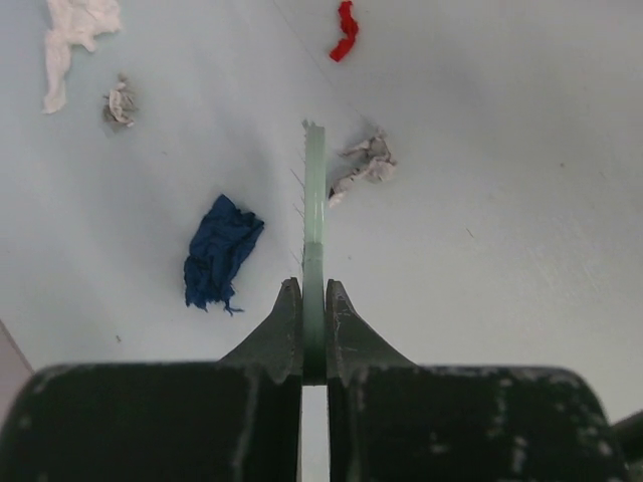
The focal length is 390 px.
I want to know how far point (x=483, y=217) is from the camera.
37.6 centimeters
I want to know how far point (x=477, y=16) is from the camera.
36.0 centimeters
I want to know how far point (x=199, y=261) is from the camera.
39.2 centimeters
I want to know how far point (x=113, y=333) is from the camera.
41.6 centimeters
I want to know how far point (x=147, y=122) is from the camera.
39.3 centimeters
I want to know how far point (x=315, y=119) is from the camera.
38.0 centimeters
